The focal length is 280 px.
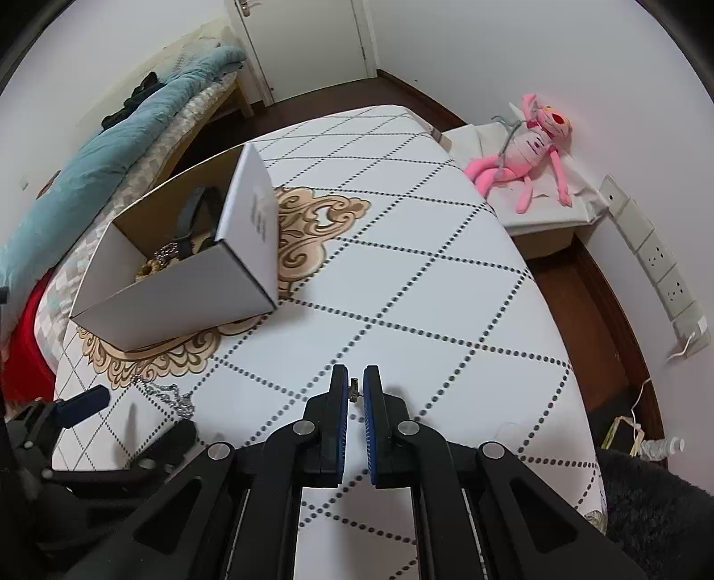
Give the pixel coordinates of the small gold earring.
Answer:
(354, 389)

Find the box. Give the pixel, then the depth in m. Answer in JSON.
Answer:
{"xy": [179, 295], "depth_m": 0.143}

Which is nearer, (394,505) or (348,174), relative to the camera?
(394,505)

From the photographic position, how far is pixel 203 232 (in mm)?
237

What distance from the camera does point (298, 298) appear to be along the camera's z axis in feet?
0.593

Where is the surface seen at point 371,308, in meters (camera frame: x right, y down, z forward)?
(0.010, 0.003, 0.167)

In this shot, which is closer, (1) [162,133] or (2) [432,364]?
(2) [432,364]

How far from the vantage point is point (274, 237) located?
0.658 feet

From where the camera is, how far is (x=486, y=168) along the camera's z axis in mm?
553

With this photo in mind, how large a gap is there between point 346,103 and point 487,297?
5.760 ft

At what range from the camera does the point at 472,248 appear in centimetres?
17.5

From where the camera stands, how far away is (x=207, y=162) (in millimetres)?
182

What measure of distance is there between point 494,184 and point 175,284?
643 millimetres

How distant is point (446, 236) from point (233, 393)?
0.178m

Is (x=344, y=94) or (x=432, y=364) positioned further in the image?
(x=344, y=94)

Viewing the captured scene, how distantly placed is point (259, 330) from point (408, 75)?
69.58 inches

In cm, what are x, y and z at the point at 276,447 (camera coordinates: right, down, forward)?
(-2.1, 3.9, 6.5)

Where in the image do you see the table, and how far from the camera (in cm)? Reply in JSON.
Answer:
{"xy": [424, 277], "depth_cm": 17.1}

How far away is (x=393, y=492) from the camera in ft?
0.373

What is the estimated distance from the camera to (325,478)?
0.205 feet
